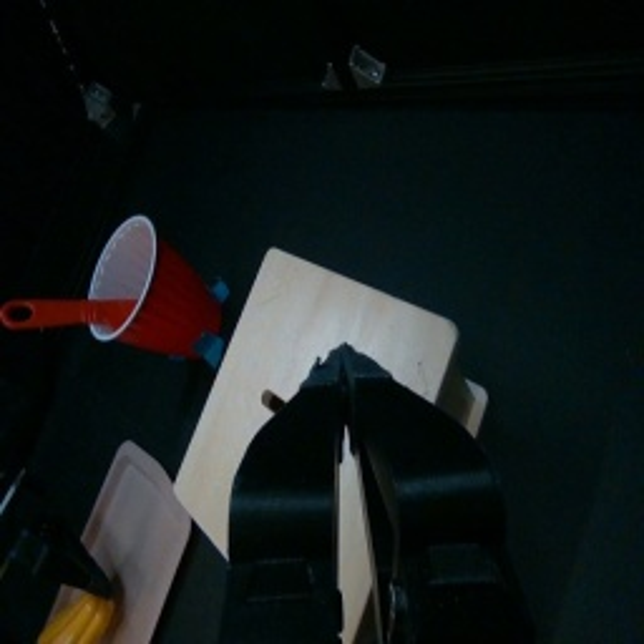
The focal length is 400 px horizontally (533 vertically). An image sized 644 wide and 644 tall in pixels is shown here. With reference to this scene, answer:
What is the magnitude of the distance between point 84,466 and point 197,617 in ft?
0.863

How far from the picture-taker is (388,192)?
1.339 ft

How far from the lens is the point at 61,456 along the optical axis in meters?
0.560

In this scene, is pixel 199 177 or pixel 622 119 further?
pixel 199 177

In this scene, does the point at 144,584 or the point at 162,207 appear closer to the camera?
the point at 144,584

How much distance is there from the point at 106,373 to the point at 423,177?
475mm

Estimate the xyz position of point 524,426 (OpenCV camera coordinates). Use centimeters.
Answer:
(14.5, 5.8, 28.3)

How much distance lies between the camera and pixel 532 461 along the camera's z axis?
274 millimetres

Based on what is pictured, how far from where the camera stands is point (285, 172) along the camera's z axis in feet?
1.632

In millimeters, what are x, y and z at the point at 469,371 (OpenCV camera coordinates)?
(116, 30, 314)

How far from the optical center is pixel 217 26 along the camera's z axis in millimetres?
504

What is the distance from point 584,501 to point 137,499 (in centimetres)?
43.8

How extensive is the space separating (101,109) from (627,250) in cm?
88.9

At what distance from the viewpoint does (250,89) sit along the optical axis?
1.835 feet

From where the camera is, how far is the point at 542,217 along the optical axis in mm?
324

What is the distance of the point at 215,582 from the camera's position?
372mm

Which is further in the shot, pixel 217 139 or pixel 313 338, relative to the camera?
pixel 217 139

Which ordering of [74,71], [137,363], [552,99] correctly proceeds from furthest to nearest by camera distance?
1. [74,71]
2. [137,363]
3. [552,99]

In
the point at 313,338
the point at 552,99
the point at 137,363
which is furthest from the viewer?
the point at 137,363

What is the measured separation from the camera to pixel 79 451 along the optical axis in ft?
1.780

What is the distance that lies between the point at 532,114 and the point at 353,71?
19.0cm

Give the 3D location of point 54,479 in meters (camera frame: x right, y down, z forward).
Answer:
(-0.382, 0.169, 0.553)
